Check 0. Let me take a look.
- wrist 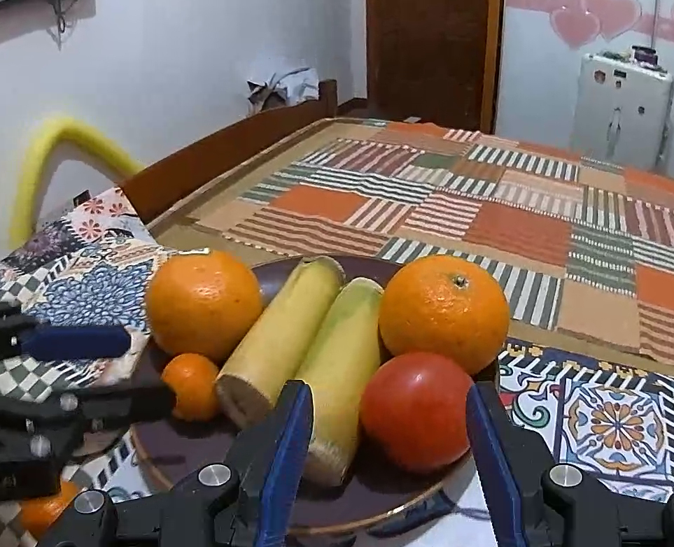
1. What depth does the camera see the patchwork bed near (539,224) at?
approx. 73.3 cm
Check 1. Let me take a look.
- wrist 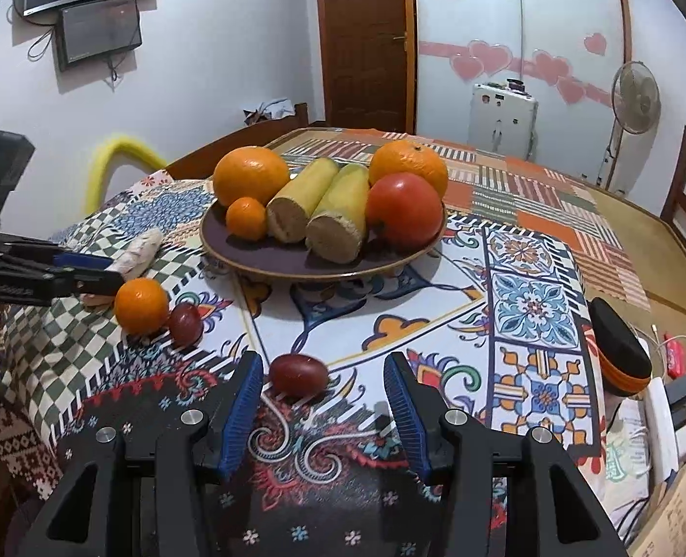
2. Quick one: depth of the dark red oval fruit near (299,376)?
approx. 12.6 cm
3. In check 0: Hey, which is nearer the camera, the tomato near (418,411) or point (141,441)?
the tomato near (418,411)
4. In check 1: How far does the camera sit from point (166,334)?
approx. 15.9 cm
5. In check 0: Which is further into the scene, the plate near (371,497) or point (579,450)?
point (579,450)
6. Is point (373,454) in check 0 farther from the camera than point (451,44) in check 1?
no
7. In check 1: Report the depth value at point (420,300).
approx. 18.5 cm
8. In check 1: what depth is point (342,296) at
approx. 18.5 cm
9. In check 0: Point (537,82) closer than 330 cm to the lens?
yes
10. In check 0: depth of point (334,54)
approx. 246.8 cm
